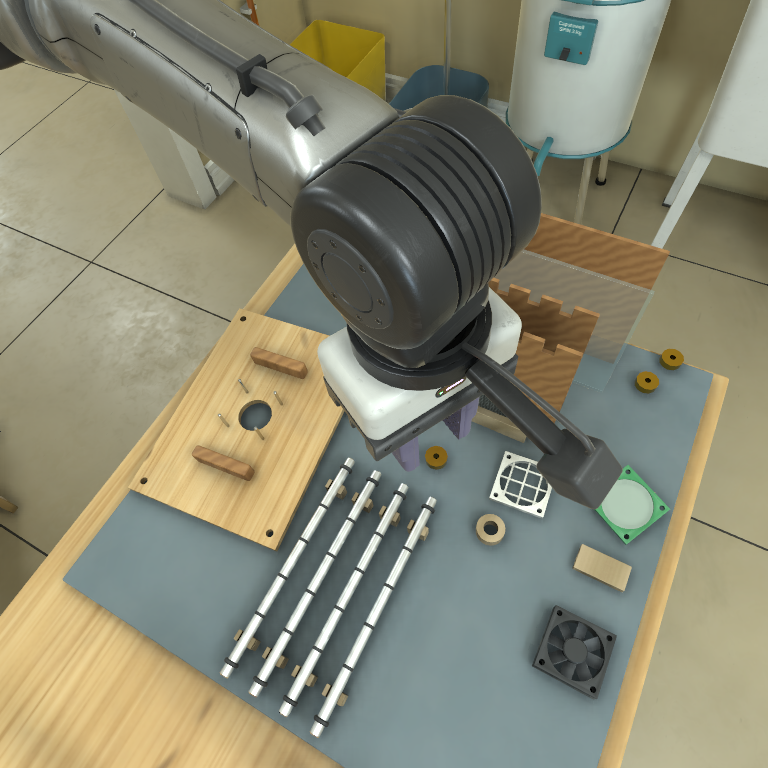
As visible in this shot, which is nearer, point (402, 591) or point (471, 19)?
point (402, 591)

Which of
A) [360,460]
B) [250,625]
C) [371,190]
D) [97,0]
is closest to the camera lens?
[371,190]

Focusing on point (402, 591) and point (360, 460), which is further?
point (360, 460)

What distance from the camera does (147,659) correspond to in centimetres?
56.6

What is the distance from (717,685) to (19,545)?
1.701 meters

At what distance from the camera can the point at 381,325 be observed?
0.709ft

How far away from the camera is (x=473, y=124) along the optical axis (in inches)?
7.83

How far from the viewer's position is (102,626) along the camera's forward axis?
1.920ft

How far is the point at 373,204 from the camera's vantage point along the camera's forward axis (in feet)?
0.599

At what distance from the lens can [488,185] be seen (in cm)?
19.6

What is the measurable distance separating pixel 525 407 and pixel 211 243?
1.933 m

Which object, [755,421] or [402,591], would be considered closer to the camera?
[402,591]

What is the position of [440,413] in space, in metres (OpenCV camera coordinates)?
(0.030, 0.016, 0.307)

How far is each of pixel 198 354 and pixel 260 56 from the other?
5.373 feet

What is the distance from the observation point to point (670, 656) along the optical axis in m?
1.254

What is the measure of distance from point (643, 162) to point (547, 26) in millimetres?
810

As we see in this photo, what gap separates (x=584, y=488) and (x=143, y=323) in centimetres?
183.2

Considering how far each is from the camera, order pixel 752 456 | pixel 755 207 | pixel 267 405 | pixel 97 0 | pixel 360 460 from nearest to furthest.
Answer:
pixel 97 0 → pixel 360 460 → pixel 267 405 → pixel 752 456 → pixel 755 207

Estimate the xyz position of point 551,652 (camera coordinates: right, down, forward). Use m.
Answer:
(0.156, 0.249, 0.531)

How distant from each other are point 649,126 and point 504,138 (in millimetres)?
2045

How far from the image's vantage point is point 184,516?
24.77 inches

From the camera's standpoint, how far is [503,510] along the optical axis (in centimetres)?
60.6

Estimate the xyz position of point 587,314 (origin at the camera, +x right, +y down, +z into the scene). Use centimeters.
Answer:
(17.7, -6.1, 49.8)
